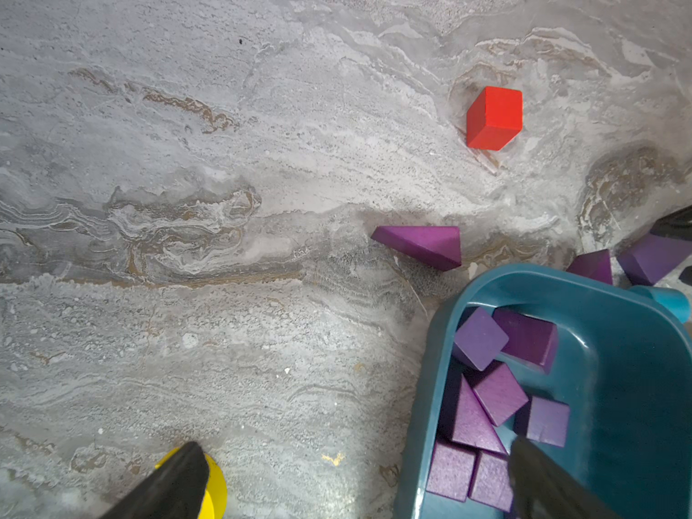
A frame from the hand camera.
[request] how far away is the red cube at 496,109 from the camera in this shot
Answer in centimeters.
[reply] The camera is 22.2cm from the red cube at 496,109.
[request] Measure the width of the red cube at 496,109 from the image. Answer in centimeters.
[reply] Roughly 3.9cm.
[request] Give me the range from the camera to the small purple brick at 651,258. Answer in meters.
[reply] Estimated at 0.242m.
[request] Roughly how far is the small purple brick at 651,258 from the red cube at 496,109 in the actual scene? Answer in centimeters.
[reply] About 16.7cm apart.
